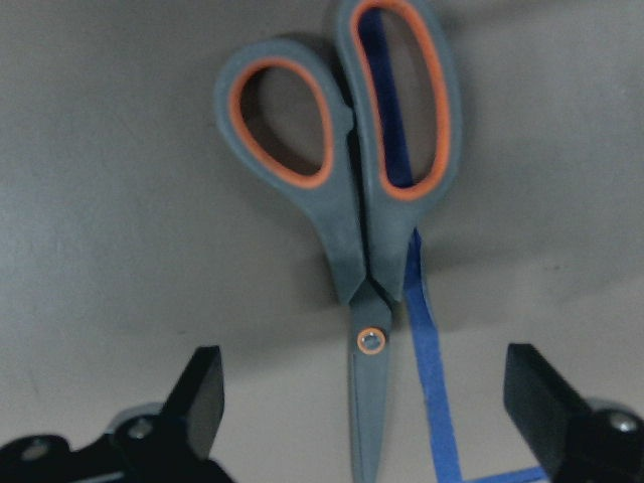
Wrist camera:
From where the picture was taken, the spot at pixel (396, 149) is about 16 centimetres away.
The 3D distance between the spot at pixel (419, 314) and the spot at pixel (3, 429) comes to 17 centimetres.
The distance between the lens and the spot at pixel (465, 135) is 17 centimetres.
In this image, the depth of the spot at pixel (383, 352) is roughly 18 centimetres.
